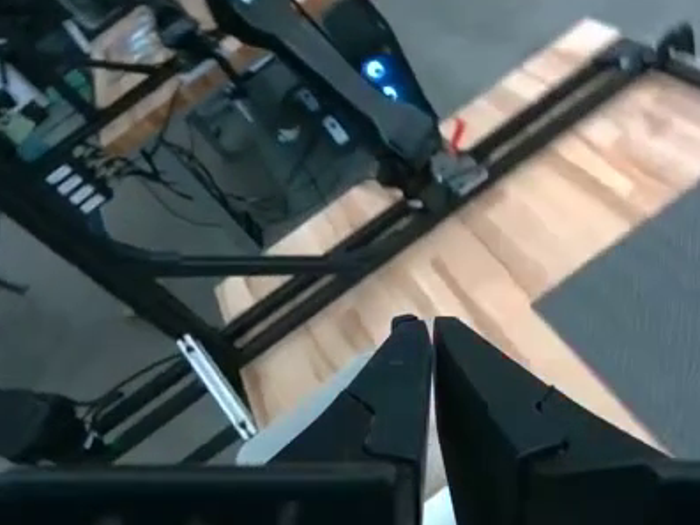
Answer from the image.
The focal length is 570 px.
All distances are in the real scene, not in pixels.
The distance of point (91, 52) from point (66, 311) is about 124 cm.
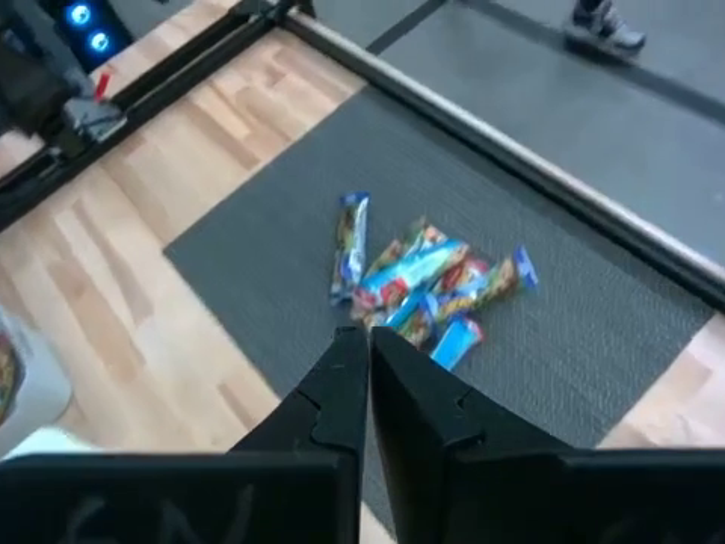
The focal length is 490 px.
The distance of point (645, 209) from point (185, 331) is about 136 cm.
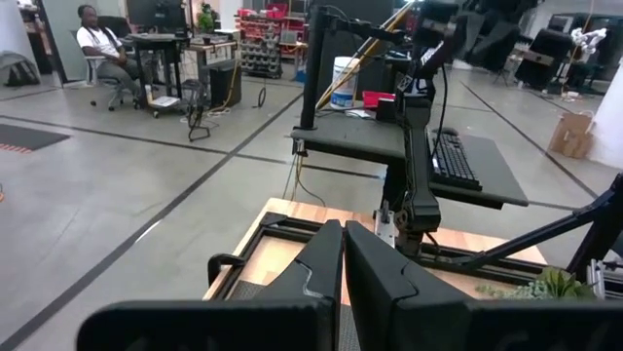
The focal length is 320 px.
The distance of point (551, 144) from point (142, 285) is about 458 cm.
